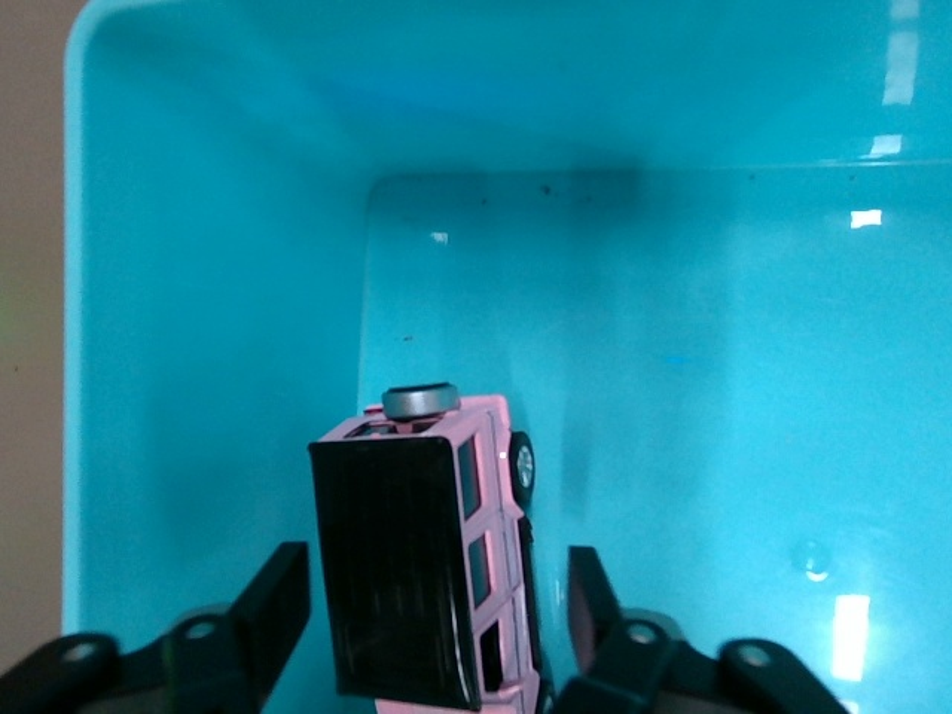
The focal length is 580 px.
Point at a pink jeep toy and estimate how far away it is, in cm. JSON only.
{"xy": [424, 479], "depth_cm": 14.0}
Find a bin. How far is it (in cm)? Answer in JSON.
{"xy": [649, 222], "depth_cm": 17.7}
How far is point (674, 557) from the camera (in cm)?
17.4
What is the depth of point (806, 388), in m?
0.164
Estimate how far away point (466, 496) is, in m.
0.143
